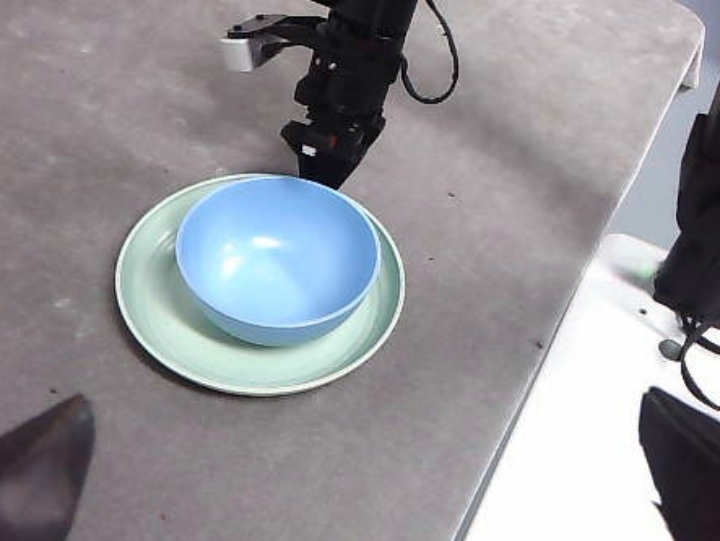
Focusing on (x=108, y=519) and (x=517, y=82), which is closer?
(x=108, y=519)

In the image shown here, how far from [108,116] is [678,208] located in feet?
1.55

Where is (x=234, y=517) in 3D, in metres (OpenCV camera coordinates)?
(-0.071, 0.141, 0.432)

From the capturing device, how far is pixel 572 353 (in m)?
0.54

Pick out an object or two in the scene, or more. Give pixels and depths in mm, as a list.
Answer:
- blue bowl (278, 259): 557 mm
- green plate (158, 315): 503 mm
- desk (34, 88): 657 mm

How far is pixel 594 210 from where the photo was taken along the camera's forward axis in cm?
64.9

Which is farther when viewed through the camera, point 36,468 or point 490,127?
point 490,127

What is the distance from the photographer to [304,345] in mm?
511

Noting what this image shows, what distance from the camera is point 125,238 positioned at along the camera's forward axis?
0.56 meters

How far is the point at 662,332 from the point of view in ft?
1.85

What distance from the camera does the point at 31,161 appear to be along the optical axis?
597mm

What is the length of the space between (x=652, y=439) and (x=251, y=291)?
43.8 cm

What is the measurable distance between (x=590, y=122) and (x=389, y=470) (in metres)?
0.44

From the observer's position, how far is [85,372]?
0.48 metres

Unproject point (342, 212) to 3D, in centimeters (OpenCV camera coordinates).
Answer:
(-1.3, -4.3, 54.3)

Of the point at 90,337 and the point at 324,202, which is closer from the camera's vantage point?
the point at 90,337

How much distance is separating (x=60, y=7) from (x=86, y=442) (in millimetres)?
732

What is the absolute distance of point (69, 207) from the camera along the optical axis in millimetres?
571
